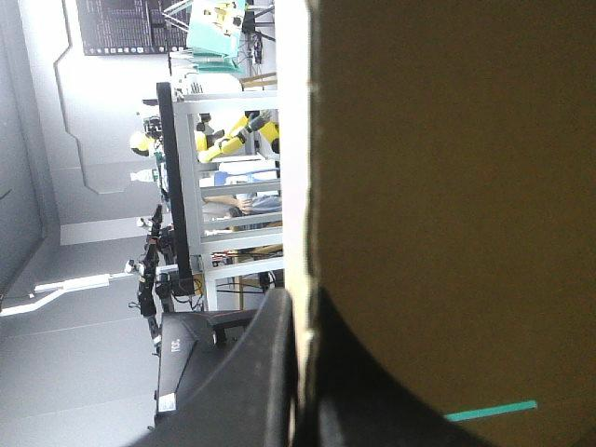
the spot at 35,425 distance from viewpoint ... 3.16 m.
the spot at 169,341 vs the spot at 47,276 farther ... The spot at 47,276.
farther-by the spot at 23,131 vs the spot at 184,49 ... 1.74 m.
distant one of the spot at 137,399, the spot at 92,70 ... The spot at 92,70.
